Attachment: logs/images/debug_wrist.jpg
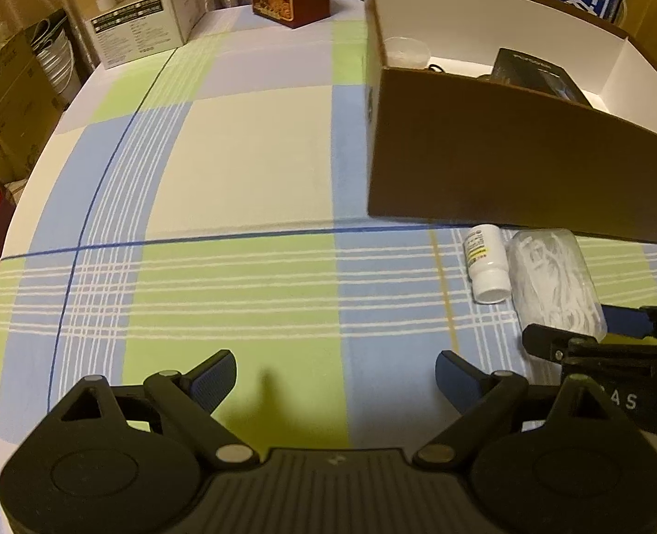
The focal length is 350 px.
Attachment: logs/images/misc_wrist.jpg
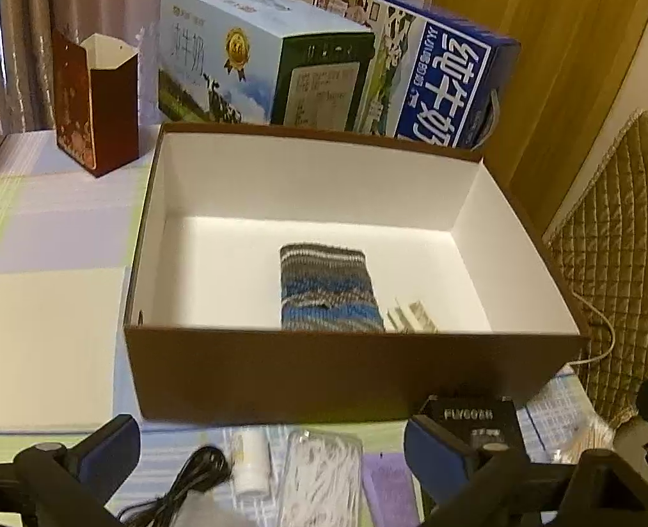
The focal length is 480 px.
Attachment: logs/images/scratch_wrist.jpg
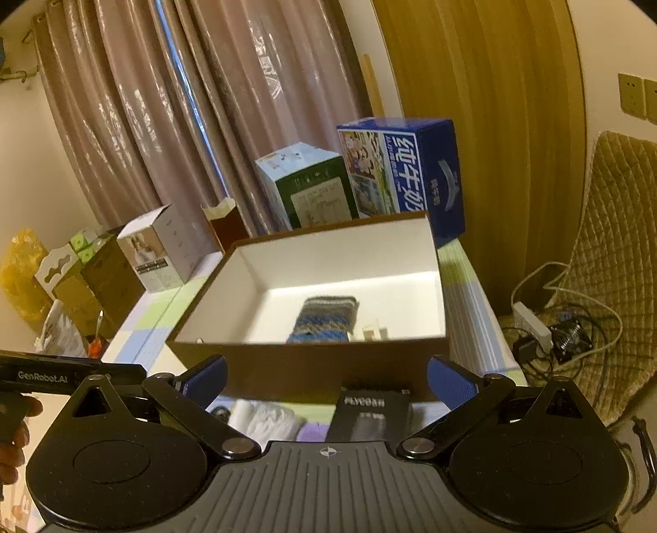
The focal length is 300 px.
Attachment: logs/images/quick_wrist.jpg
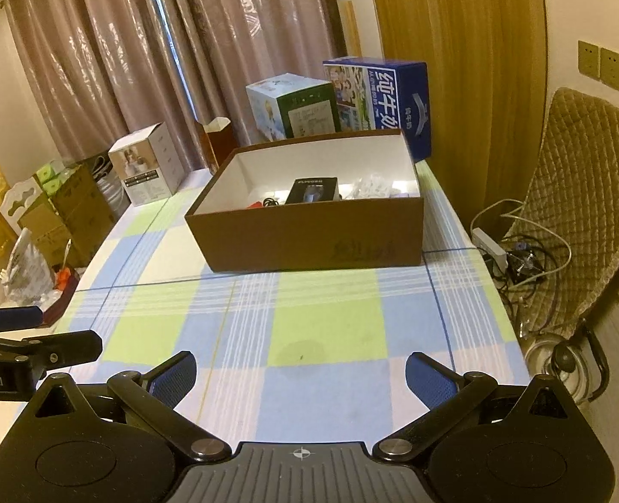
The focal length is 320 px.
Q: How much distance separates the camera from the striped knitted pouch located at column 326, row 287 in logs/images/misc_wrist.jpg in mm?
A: Approx. 437mm
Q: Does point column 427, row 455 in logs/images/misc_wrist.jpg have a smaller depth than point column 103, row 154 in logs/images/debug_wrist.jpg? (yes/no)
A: Yes
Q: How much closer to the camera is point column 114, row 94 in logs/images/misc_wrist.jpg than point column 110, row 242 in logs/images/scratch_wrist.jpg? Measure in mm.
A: 751mm
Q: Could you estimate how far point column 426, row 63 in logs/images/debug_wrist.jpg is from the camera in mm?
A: Approx. 330mm
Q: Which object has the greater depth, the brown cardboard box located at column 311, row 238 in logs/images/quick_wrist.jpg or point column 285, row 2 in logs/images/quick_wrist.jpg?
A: Point column 285, row 2 in logs/images/quick_wrist.jpg
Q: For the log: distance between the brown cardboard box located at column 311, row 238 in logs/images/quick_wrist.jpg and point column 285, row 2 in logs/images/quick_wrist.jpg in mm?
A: Approx. 1400mm
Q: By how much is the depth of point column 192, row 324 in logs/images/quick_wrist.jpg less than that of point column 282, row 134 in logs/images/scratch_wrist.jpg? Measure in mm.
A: 874mm
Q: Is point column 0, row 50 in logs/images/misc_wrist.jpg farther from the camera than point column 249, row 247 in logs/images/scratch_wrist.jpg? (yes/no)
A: Yes
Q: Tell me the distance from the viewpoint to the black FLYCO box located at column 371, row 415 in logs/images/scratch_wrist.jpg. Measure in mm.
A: Approx. 293mm
